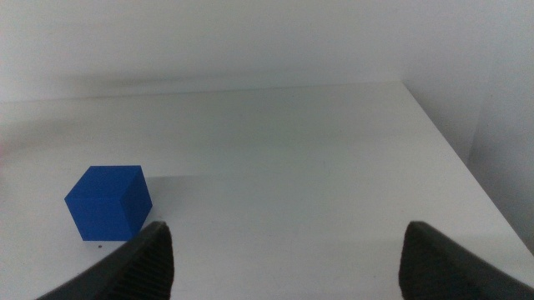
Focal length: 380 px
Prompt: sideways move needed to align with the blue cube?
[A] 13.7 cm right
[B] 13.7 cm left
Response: B

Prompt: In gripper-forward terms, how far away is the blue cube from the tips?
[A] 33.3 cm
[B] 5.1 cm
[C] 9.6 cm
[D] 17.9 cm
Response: D

